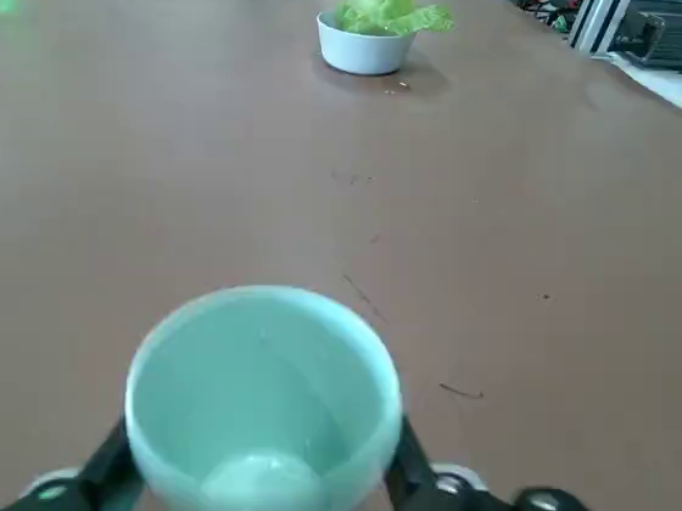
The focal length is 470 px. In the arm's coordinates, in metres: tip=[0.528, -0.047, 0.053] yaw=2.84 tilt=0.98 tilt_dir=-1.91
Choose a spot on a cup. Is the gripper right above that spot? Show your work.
Cup: at (264, 403)
Spot straight below the gripper: (266, 457)
Gap right in the picture: about -0.002 m
Gap up in the picture: about 0.007 m
Picture right, in the arm's axes = (cos(yaw), sin(yaw)) = (cos(2.84), sin(2.84)) = (-0.955, 0.297)
Picture up, in the arm's axes = (-sin(yaw), cos(yaw)) = (-0.297, -0.955)
Move = gap right * picture right + gap up * picture up = -0.002 * (-0.955, 0.297) + 0.007 * (-0.297, -0.955) = (0.000, -0.007) m
New position = tip + move = (0.528, -0.047) + (0.000, -0.007) = (0.528, -0.054) m
Length of the move = sqrt(0.000^2 + (-0.007)^2) = 0.007 m
Lined up (within 0.02 m)? 0.007 < 0.02, so yes
